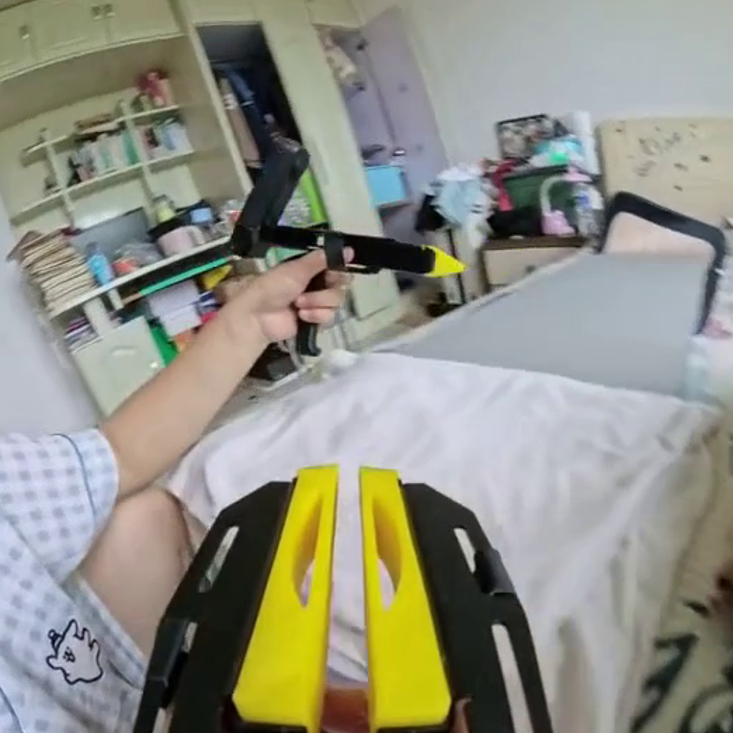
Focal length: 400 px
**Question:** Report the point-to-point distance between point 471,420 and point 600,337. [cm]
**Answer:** 37.7

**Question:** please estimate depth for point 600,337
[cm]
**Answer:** 63.0

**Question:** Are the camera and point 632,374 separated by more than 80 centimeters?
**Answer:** Nope

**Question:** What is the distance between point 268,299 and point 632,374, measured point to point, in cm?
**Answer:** 47.7

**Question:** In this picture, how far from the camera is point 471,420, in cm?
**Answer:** 41.7

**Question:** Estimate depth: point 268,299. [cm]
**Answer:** 41.1

